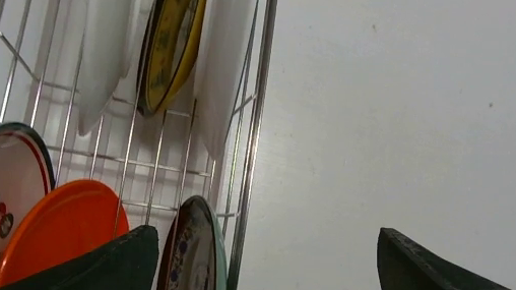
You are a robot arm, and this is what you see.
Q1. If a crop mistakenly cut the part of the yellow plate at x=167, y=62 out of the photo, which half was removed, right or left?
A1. left

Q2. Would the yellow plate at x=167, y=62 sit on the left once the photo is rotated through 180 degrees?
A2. no

